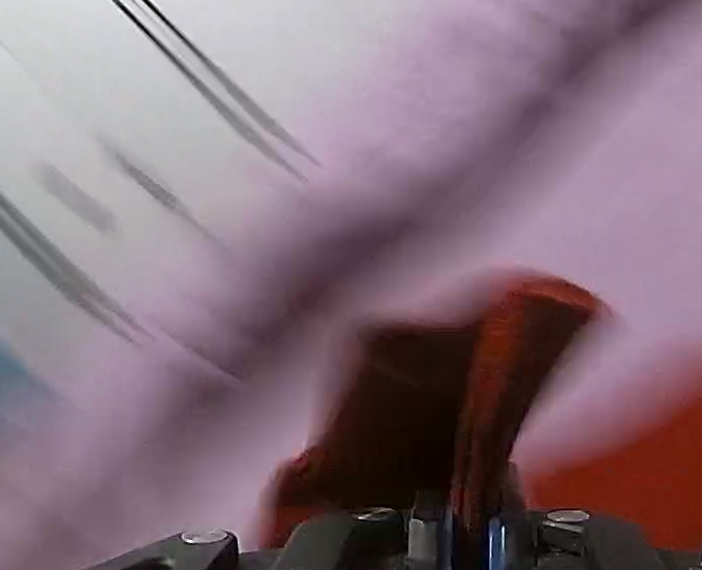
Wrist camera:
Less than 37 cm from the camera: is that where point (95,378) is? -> no
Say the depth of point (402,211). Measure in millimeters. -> 731 mm
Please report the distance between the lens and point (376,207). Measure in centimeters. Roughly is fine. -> 73 cm
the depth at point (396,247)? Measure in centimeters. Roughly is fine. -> 76 cm
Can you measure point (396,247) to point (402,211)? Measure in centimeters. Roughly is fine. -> 4 cm
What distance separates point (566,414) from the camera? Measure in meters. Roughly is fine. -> 0.33 m
